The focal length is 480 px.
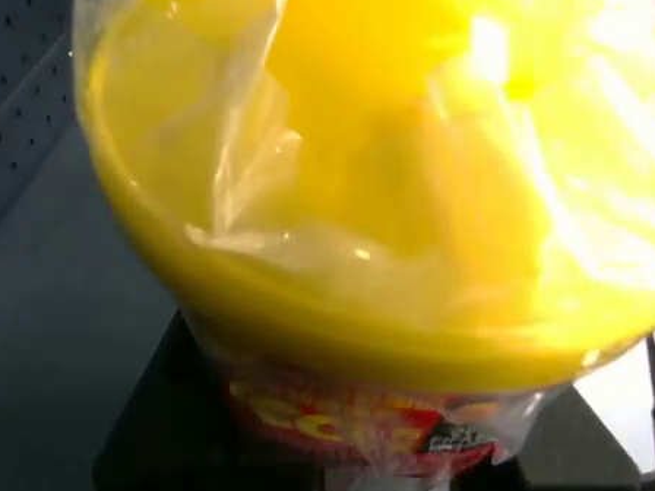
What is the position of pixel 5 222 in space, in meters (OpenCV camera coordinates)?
(-0.216, -0.015, 0.309)

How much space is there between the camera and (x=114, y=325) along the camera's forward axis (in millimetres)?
264

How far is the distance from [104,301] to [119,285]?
1.3 centimetres

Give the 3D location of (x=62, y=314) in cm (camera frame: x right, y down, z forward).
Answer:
(-15.2, 4.0, 26.6)

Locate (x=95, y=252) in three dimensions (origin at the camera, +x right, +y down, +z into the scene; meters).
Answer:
(-0.147, 0.004, 0.296)

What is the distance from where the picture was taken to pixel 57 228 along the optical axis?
30.7 cm

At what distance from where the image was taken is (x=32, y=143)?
0.336m

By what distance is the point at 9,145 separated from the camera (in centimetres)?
31.3

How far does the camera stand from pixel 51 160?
351mm

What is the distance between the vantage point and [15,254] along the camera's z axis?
292 mm

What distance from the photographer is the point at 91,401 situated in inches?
9.25

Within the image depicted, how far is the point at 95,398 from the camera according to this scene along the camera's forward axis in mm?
236

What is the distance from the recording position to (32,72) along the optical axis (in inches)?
12.96

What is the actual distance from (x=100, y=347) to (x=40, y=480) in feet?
0.227
